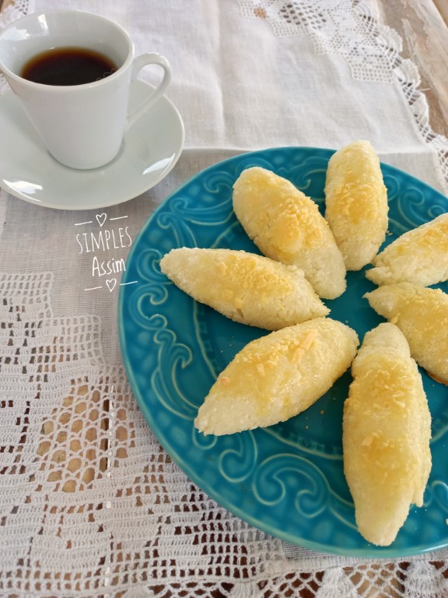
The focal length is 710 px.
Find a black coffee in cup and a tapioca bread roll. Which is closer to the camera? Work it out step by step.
Black coffee in cup: at (68, 67), depth ≈ 37.2 cm
Tapioca bread roll: at (386, 435), depth ≈ 30.2 cm
Comparison: 30.2 < 37.2
Answer: tapioca bread roll
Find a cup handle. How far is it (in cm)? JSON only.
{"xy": [157, 90], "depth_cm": 40.1}
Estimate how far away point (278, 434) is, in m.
0.316
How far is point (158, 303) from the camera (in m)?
0.341
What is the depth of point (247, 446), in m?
0.309
